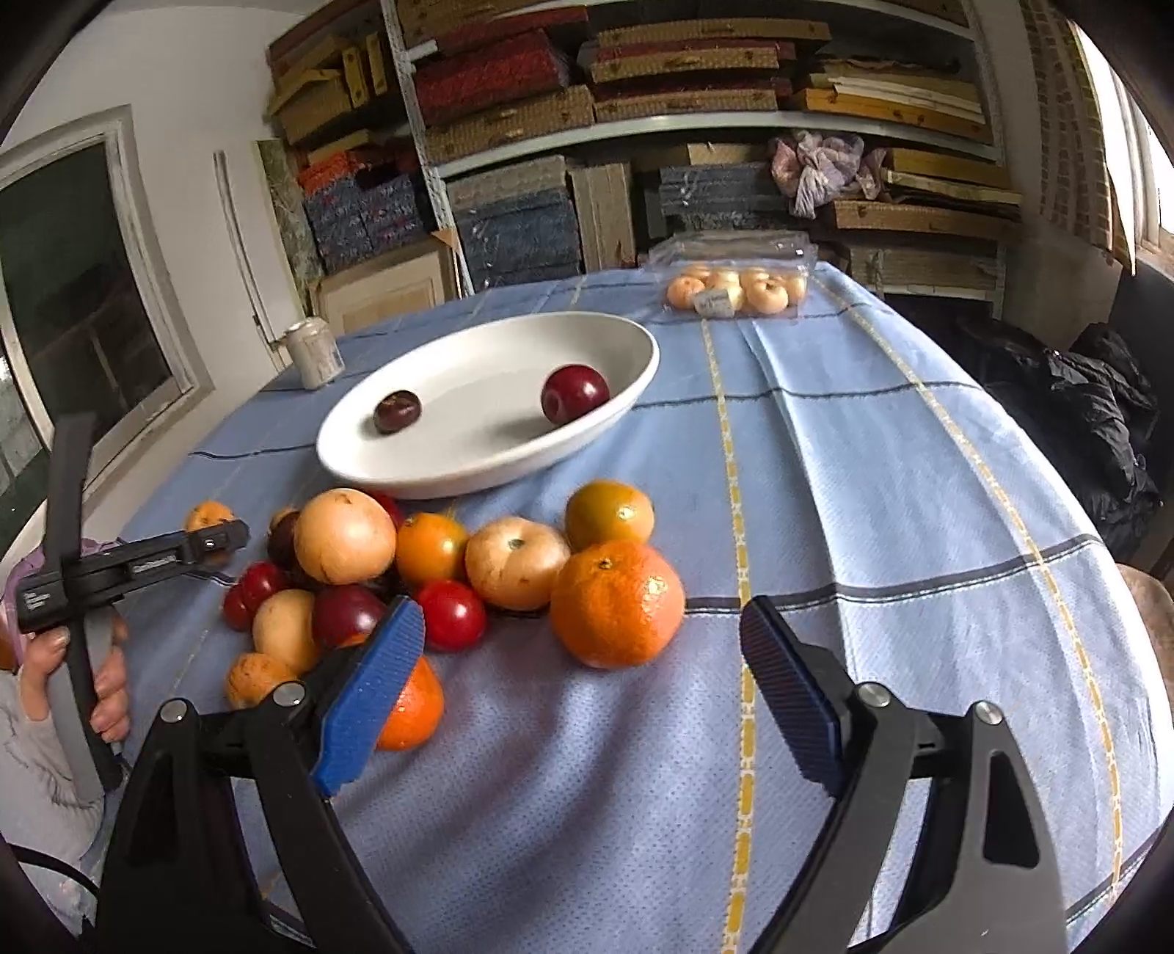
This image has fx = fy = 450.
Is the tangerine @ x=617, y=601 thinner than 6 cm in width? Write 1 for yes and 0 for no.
1

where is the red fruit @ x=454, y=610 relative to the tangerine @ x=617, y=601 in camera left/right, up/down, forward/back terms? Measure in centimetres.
left 6.2 cm, down 1.2 cm and forward 2.5 cm

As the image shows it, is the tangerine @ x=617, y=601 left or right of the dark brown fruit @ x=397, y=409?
right

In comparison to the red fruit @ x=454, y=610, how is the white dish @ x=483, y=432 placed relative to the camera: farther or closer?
farther

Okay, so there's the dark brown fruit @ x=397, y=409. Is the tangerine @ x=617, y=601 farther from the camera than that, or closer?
closer

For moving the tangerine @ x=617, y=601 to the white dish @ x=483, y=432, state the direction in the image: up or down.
up

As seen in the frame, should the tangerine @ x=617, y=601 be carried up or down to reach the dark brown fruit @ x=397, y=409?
up

